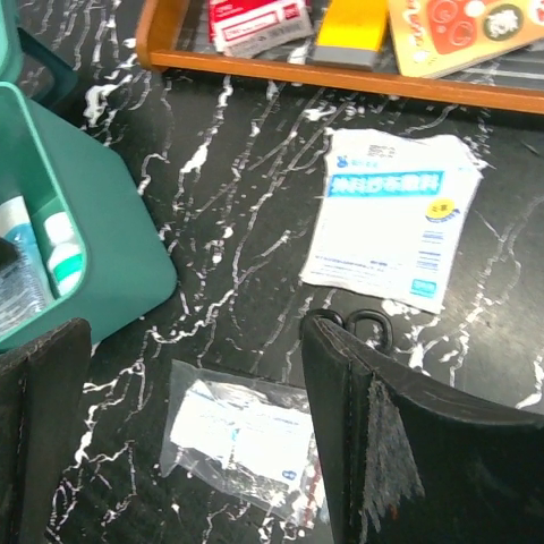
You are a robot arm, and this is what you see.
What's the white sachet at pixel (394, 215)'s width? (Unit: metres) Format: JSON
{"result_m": 0.088}
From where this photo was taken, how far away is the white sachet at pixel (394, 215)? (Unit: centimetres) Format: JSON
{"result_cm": 28.8}
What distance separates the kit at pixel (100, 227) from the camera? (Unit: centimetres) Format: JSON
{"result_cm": 27.7}
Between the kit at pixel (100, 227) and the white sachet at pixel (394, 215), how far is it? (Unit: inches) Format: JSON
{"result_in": 7.4}
